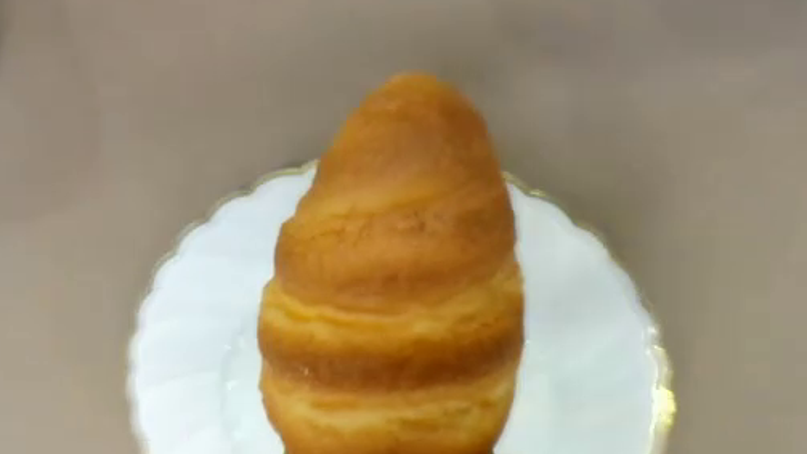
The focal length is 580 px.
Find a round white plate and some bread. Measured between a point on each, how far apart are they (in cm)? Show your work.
Round white plate: pixel (592, 409), depth ≈ 21.3 cm
Bread: pixel (393, 308), depth ≈ 9.6 cm
Gap in the image plane ≈ 9.8 cm
Depth gap = 21.3 − 9.6 = 11.7 cm
Distance = √(gap in the image plane² + depth gap²) = √(9.8² + 11.7²) = 15.3 cm
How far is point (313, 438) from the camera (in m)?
0.102
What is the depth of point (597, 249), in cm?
18.5
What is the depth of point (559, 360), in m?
0.209
